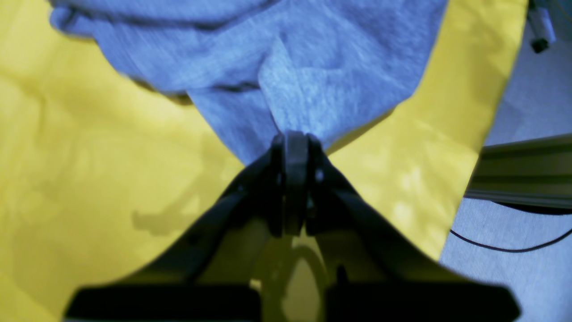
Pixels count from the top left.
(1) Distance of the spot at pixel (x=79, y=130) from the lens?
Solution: It's about 20.6 centimeters away.
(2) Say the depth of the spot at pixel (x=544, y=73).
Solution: Maybe 100.4 centimeters.
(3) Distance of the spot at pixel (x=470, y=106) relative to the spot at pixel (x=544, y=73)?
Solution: Around 123.2 centimeters, point to point.
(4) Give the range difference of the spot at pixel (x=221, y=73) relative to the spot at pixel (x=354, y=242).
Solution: The gap is 13.7 centimeters.
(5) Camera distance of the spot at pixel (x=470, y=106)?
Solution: 22.9 centimeters.
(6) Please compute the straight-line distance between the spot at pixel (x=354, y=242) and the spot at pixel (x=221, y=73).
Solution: They're about 18.5 centimeters apart.
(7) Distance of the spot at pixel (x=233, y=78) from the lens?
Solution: 20.8 centimeters.
